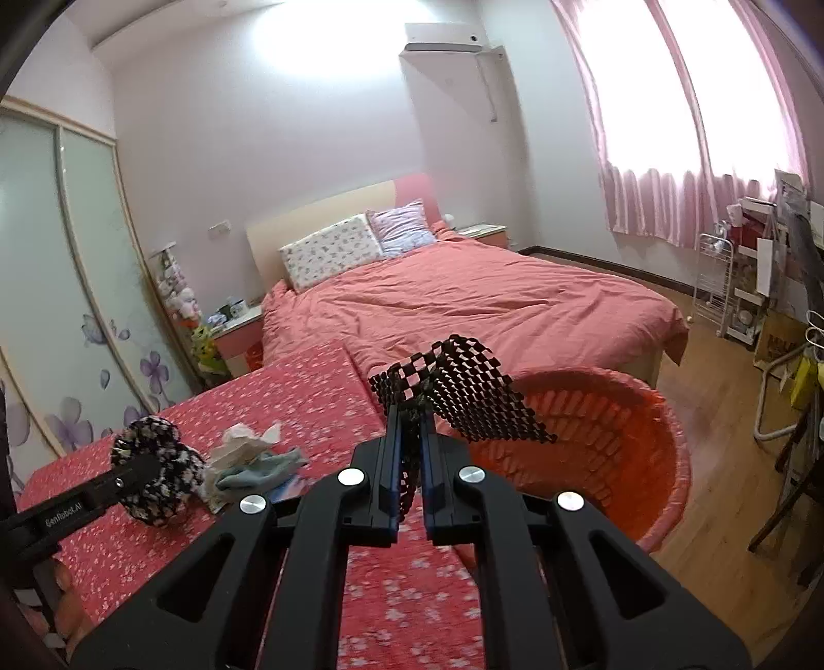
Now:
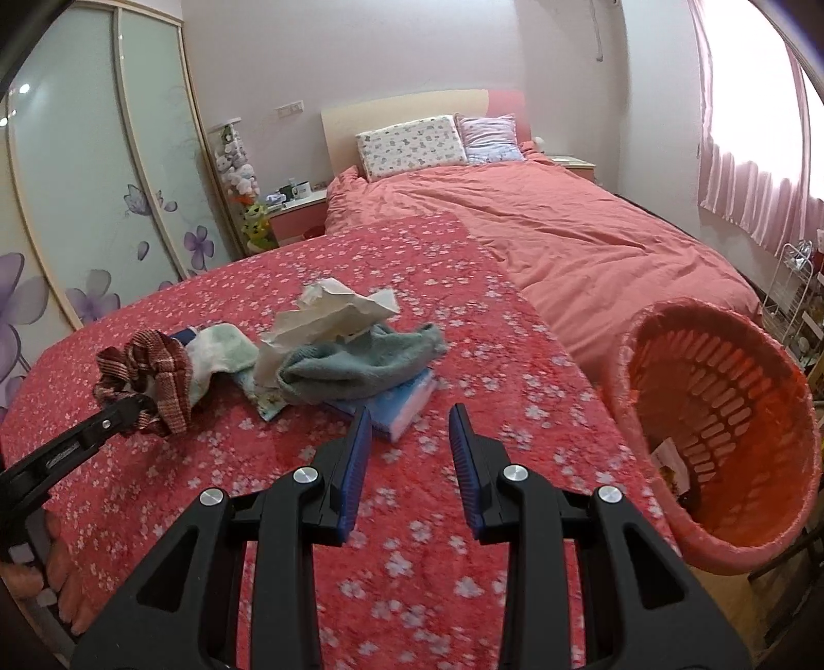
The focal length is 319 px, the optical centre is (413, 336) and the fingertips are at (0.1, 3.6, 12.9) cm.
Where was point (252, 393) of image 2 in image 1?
[205, 498]
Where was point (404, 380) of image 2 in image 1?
[280, 483]
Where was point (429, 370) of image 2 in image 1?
[295, 475]
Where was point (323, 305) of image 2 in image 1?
[233, 443]
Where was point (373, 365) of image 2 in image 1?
[260, 476]
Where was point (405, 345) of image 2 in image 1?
[277, 463]
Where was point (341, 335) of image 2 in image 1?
[247, 459]
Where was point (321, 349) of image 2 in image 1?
[236, 469]
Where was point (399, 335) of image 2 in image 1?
[271, 459]
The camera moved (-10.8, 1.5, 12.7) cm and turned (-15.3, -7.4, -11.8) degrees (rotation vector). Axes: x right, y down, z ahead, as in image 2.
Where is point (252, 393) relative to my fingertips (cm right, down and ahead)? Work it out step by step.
Match in image 1: (205, 498)
Lens distortion: too large to triangulate
Depth ≈ 21.2 cm
Right of the camera ≈ -11.9 cm
Down from the camera ≈ 4.3 cm
Offset = (right, down, depth) - fingertips = (-11.9, 4.3, 21.2) - (0.1, 3.6, 12.9) = (-12.0, 0.7, 8.3) cm
Between the fingers? no
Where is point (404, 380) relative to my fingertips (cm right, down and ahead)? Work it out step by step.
Match in image 1: (280, 483)
Lens distortion: too large to triangulate
Depth ≈ 18.4 cm
Right of the camera = (x - centre x) · depth / focal length = (404 - 413) · 18.4 / 319 = -0.5 cm
Down from the camera = (y - centre y) · depth / focal length = (380 - 336) · 18.4 / 319 = 2.5 cm
Offset = (right, down, depth) - fingertips = (-0.5, 2.5, 18.4) - (0.1, 3.6, 12.9) = (-0.6, -1.1, 5.5) cm
Between the fingers? no
